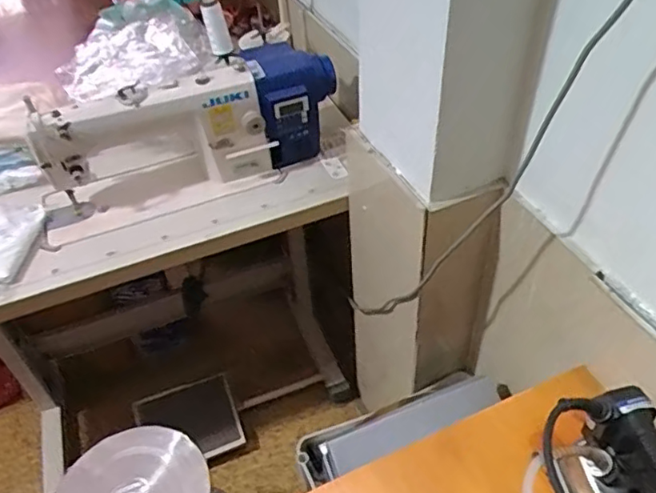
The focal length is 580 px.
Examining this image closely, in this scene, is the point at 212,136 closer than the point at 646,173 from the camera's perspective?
No

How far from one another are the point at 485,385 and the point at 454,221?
1.073ft

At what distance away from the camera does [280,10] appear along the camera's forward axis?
54.12 inches

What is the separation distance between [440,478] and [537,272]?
345 mm

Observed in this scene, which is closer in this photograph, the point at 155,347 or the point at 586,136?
the point at 586,136

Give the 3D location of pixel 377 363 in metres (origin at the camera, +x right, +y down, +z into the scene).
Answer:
(0.128, 0.306, 1.519)

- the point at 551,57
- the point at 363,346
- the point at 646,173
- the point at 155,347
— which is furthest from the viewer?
the point at 155,347

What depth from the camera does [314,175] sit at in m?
1.20

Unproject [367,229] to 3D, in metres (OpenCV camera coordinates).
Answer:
(0.082, -0.035, 1.200)

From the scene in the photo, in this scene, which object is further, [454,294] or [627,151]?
[454,294]

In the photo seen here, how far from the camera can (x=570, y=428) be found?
69.4 cm

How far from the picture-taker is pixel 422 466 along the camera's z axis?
71.4 cm

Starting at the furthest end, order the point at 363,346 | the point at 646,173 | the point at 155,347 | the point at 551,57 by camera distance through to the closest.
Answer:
the point at 155,347
the point at 363,346
the point at 551,57
the point at 646,173

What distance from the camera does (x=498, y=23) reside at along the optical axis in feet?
2.25

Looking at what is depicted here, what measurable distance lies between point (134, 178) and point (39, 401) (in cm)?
77.2

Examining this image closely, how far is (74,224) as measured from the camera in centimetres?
110.4

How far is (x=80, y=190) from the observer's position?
1134mm

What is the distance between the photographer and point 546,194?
2.637ft

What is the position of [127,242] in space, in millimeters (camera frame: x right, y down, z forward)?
(-374, -7, 1088)

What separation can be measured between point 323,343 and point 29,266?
2.783 feet

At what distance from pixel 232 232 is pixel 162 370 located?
0.80m

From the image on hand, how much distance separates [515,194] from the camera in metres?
0.83

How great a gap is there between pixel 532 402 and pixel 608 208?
0.880 ft
